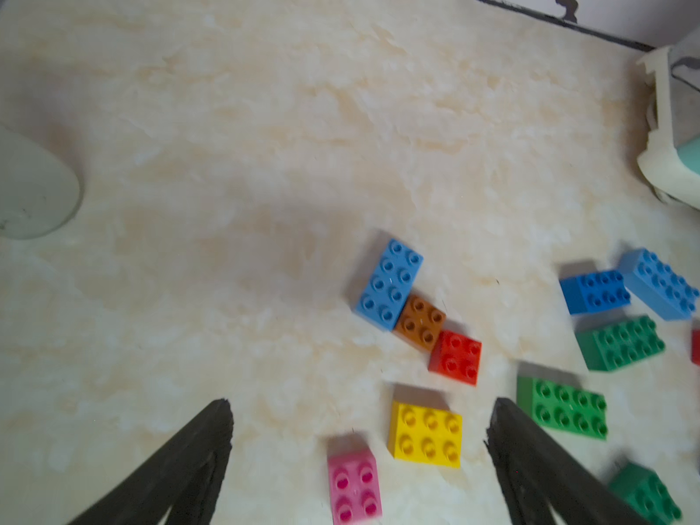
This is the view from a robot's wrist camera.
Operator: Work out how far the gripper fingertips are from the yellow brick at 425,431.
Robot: Around 13.2 cm.
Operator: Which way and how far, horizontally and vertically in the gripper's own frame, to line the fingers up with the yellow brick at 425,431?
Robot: 4.7 cm right and 10.5 cm down.
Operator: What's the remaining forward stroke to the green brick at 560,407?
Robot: Around 8.8 cm.
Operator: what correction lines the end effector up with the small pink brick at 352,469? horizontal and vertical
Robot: 0.3 cm left and 11.1 cm down.
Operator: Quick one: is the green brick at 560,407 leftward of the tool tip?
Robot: Nope.
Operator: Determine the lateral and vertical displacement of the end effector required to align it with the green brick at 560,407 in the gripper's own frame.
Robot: 15.6 cm right and 11.3 cm down.
